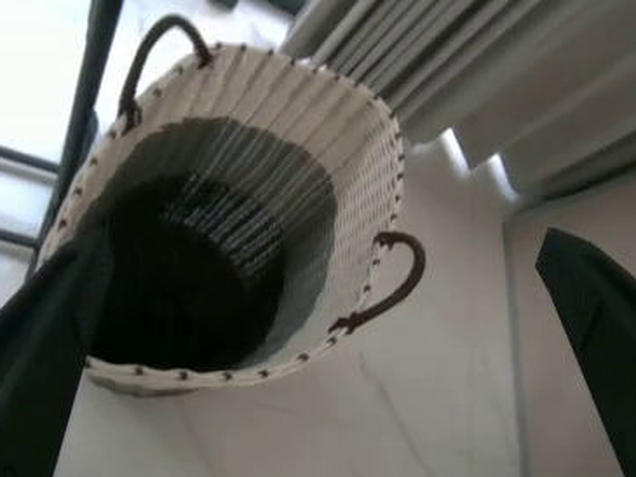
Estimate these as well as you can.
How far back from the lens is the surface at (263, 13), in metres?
1.280 metres.
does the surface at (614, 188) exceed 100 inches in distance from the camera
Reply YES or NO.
NO.
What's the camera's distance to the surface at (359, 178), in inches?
32.6 inches.
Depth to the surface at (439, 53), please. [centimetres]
124.2 centimetres.
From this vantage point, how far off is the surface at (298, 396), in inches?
42.2 inches.
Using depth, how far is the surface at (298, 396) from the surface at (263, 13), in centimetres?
84.3 centimetres.
